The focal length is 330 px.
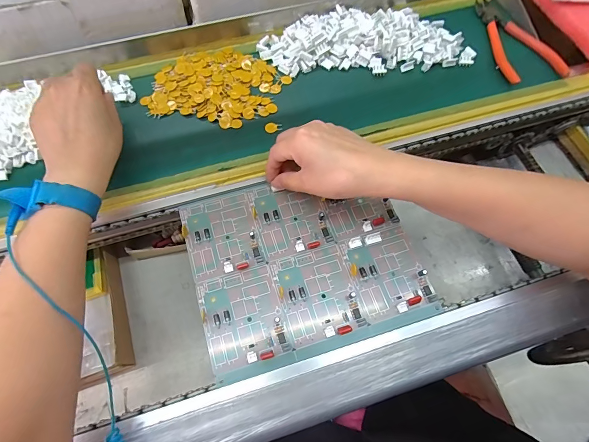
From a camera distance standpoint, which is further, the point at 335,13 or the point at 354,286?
the point at 335,13

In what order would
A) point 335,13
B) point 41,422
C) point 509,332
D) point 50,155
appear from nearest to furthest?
point 41,422 < point 50,155 < point 509,332 < point 335,13

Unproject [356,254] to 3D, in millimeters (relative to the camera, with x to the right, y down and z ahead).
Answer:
(61, 33, 339)

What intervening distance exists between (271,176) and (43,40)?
13.73 inches

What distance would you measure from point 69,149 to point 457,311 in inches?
14.73

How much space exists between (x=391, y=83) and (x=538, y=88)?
17.2 centimetres

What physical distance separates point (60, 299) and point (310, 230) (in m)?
0.221

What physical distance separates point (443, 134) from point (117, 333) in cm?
43.4

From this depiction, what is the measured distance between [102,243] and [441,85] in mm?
448

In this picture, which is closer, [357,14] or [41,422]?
[41,422]

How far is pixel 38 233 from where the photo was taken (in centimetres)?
22.6

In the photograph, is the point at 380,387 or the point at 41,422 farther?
the point at 380,387

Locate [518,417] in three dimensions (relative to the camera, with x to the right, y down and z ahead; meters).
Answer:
(0.320, 0.283, 0.498)

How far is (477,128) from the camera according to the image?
1.352ft

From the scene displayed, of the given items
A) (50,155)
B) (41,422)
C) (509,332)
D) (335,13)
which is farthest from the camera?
(335,13)

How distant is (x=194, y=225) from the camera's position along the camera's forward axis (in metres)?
0.337

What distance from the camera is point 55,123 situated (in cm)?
26.7

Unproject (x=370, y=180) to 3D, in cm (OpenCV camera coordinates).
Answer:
(6.2, -3.3, 28.0)

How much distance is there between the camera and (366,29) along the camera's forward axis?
0.407 meters

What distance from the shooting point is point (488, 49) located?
1.429 ft

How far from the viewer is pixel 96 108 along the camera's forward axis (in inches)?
11.10

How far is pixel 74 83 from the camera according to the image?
0.271 meters

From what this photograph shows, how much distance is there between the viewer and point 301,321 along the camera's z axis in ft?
1.018
